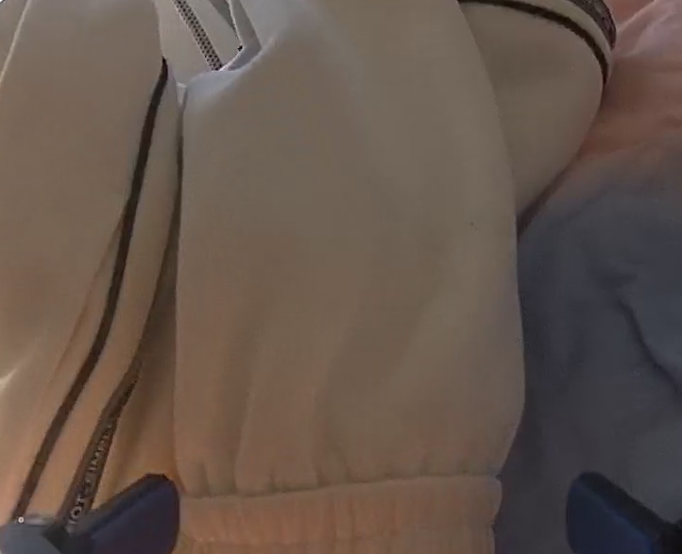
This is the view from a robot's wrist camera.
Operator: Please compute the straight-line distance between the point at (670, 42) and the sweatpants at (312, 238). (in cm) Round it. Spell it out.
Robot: twenty-two centimetres
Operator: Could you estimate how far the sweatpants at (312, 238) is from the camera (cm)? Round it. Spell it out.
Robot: nineteen centimetres
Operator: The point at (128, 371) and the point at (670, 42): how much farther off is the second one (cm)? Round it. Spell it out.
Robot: nine centimetres
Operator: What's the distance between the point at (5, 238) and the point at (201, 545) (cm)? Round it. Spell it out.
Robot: twelve centimetres
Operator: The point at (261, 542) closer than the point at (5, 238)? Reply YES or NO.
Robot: YES
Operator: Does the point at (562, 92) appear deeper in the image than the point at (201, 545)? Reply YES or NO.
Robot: YES
